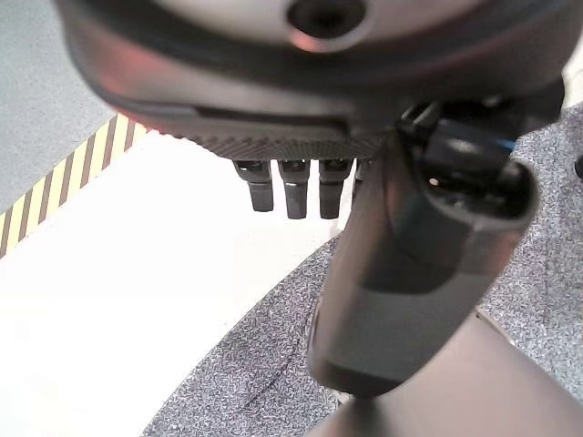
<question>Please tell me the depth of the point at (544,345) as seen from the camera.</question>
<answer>Around 0.458 m.</answer>
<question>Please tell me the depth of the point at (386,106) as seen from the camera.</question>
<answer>Around 0.055 m.</answer>
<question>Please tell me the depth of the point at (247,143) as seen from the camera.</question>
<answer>Around 0.075 m.</answer>
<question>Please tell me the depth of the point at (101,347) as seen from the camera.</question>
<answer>Around 0.522 m.</answer>
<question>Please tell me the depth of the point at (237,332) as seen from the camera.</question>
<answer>Around 0.500 m.</answer>
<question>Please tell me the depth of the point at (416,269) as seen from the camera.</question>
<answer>Around 0.065 m.</answer>
